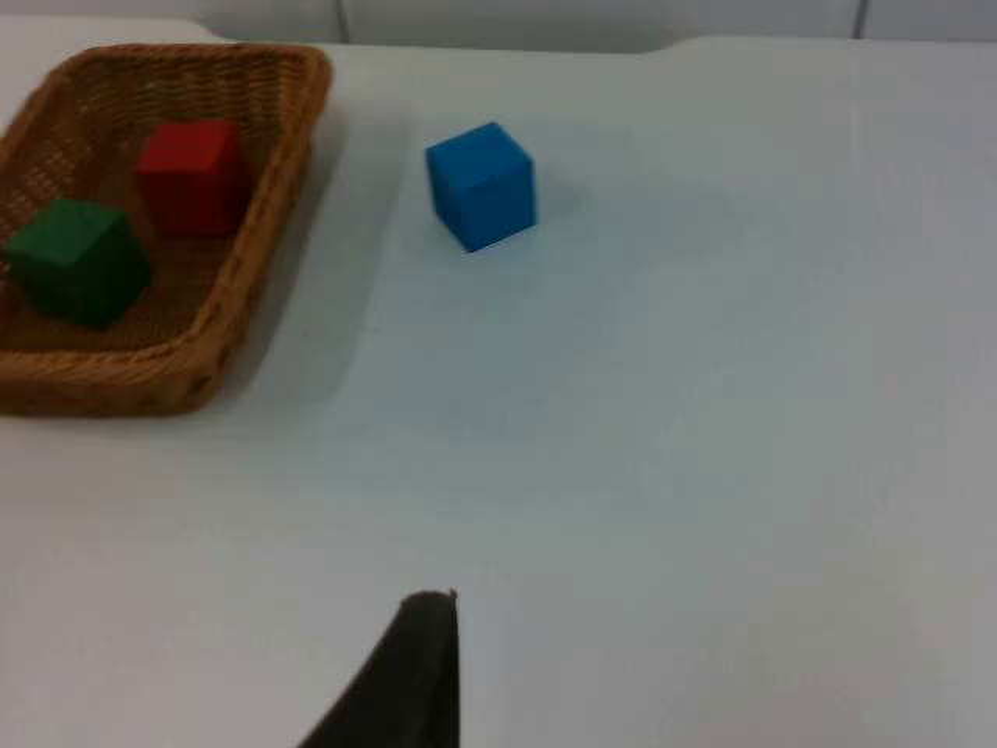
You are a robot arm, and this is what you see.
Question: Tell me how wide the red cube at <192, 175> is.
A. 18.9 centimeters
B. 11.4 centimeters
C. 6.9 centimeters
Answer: C

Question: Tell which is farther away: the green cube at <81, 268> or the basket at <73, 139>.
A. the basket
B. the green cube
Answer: A

